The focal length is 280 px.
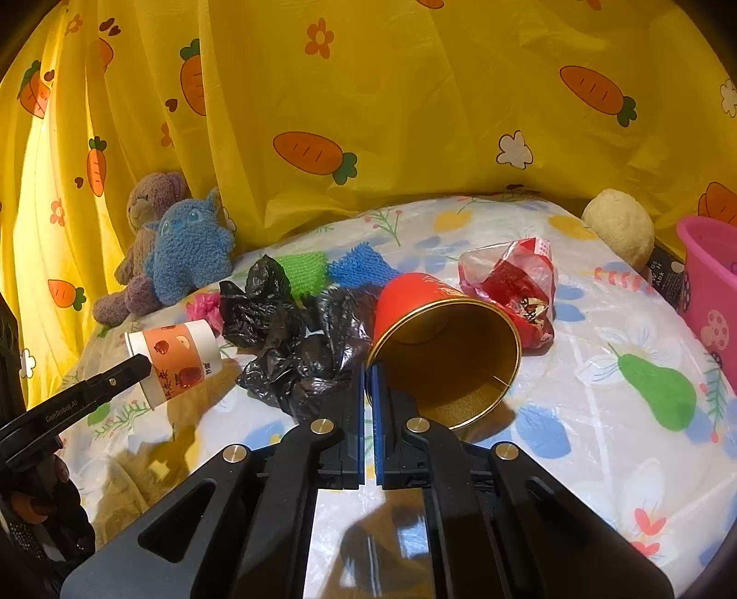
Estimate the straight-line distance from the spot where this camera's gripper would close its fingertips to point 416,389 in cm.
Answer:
3.8

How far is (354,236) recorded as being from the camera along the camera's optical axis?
45.5cm

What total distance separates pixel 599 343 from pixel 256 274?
1.063 ft

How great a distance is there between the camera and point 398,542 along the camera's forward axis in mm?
107

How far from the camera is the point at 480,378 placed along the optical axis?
0.141m

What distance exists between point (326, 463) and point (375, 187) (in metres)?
0.481

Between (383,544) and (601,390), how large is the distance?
16.9 cm

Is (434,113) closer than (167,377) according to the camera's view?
No

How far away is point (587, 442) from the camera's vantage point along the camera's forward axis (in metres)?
0.116

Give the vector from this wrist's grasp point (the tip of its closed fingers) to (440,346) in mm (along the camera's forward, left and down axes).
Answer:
(43, -45, -9)

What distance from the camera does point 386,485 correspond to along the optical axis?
0.066 meters

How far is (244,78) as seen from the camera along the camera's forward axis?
0.353 m

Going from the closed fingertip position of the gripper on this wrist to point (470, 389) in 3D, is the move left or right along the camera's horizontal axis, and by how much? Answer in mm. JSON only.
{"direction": "right", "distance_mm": 55}

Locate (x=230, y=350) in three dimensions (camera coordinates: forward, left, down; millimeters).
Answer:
(293, 154, 55)

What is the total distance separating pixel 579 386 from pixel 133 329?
2.050ft

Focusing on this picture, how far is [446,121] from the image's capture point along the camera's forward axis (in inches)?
13.31

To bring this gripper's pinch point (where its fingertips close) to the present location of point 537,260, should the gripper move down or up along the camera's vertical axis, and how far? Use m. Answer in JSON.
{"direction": "up", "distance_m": 0.066}

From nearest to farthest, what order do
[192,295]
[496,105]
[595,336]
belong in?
[595,336]
[496,105]
[192,295]

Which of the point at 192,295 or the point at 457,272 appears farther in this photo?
the point at 192,295

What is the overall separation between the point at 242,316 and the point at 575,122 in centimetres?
60.0

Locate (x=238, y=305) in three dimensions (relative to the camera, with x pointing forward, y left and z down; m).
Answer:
(0.267, 0.129, 0.004)

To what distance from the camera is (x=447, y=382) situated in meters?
0.153

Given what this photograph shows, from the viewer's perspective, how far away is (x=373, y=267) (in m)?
0.352

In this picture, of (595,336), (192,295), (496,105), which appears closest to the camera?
(595,336)

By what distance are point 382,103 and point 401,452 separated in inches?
17.58

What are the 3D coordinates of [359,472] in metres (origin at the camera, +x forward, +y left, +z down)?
(0.066, 0.002, 0.046)
